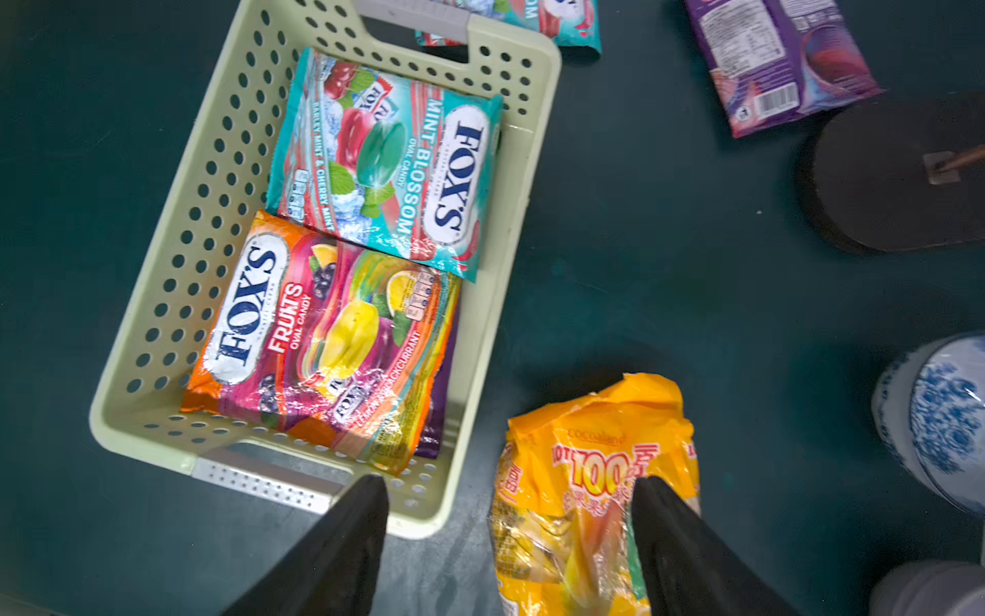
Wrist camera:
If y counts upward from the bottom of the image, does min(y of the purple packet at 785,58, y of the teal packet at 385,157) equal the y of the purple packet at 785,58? No
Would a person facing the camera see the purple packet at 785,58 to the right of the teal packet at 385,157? No
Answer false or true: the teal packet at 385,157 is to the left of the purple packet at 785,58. True
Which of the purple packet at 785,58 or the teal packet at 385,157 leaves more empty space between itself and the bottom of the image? The purple packet
